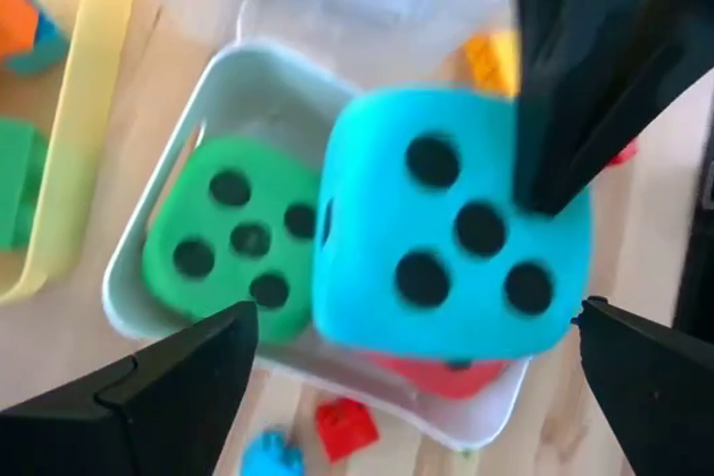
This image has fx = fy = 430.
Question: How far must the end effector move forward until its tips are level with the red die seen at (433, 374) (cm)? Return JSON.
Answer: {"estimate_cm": 7.2}

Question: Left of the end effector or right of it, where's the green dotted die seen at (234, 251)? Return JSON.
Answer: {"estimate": "left"}

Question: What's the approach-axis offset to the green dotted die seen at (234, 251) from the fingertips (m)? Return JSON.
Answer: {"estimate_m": 0.072}

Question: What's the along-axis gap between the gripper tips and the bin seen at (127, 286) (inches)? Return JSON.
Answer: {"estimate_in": 2.6}

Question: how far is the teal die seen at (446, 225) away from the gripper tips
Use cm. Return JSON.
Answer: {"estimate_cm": 3.1}

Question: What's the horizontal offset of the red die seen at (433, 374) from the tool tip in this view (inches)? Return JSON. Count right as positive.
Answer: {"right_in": 0.6}

